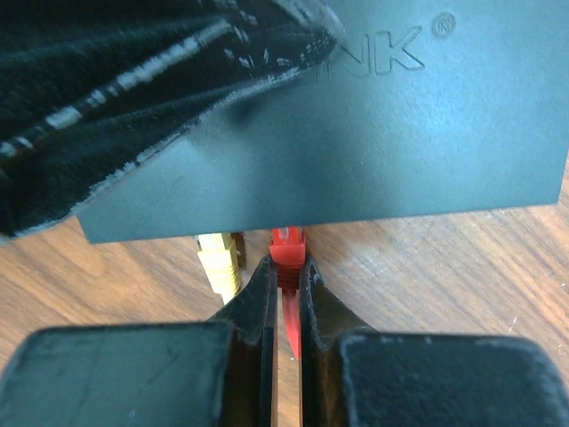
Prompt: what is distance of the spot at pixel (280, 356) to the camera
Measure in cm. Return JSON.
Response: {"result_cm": 7.4}

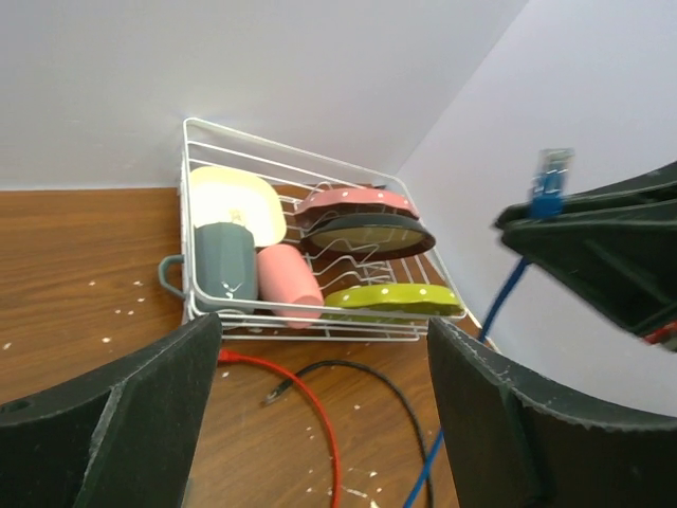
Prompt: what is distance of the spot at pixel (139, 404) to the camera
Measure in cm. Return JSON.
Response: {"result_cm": 9.0}

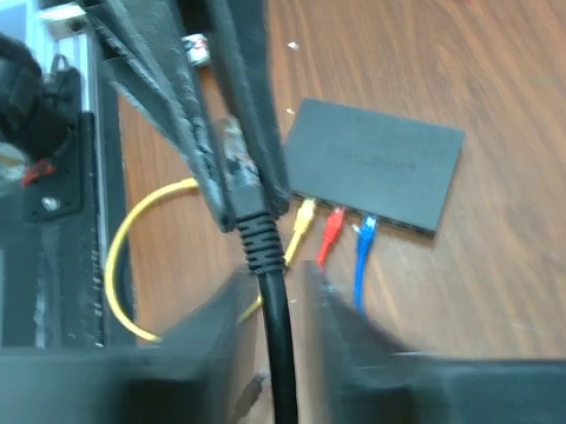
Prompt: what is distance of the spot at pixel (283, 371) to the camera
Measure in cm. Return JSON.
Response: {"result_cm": 10.5}

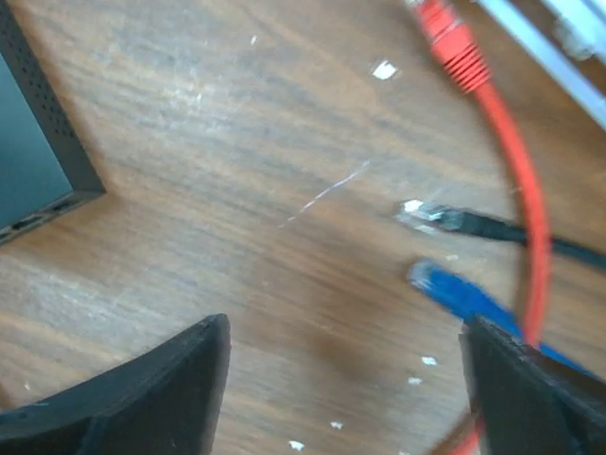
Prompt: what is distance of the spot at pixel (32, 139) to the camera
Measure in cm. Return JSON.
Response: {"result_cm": 19.1}

